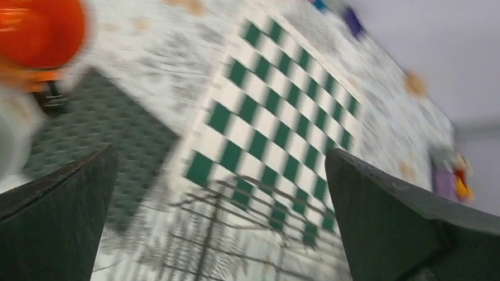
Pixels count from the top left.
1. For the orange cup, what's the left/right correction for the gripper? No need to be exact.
19 cm to the left to line up with the orange cup.
